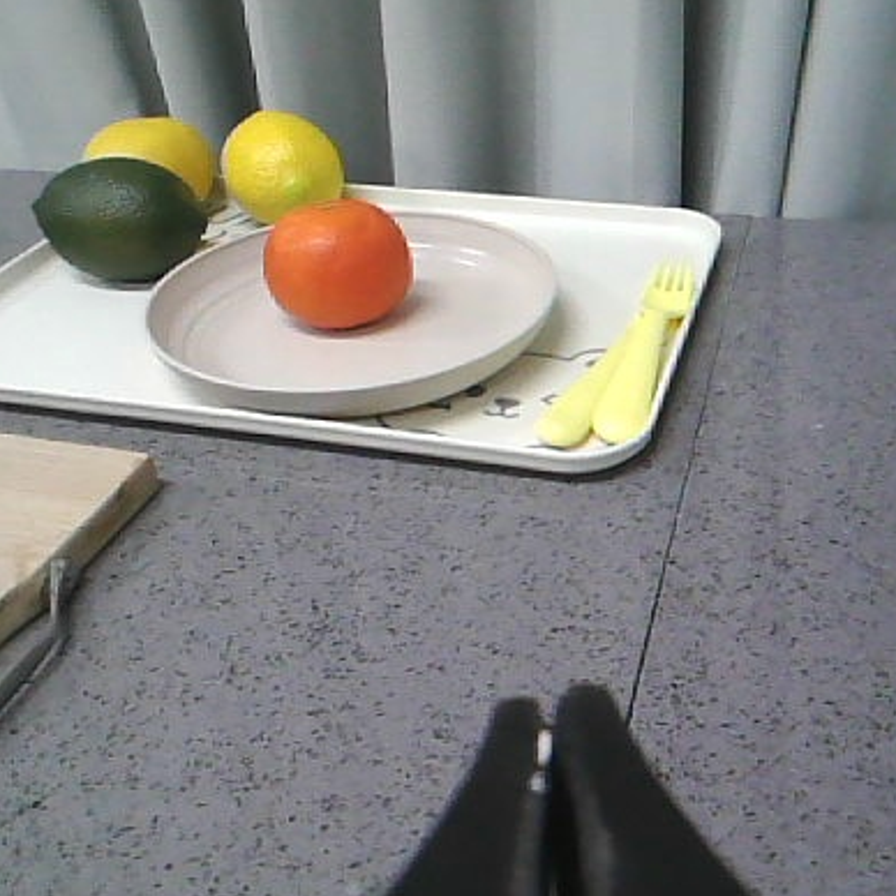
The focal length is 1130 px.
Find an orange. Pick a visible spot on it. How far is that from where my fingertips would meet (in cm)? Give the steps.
Where the fingertips would meet: at (574, 779), depth ≈ 11.7 cm
Orange: at (338, 262), depth ≈ 53.2 cm
Ahead = object depth − fingertip depth = 53.2 − 11.7 = 41.5 cm
Right of the fingertips ≈ -10.0 cm
Down from the fingertips ≈ -12.8 cm
Straight-line distance = √(ahead² + right² + down²) = √(41.5² + (-10.0)² + (-12.8)²) = 44.6 cm
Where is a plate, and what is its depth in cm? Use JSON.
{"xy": [483, 296], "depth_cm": 58.8}
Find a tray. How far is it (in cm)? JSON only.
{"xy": [35, 333], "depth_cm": 58.3}
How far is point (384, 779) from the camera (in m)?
0.334
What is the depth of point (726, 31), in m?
0.644
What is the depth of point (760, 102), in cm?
65.0
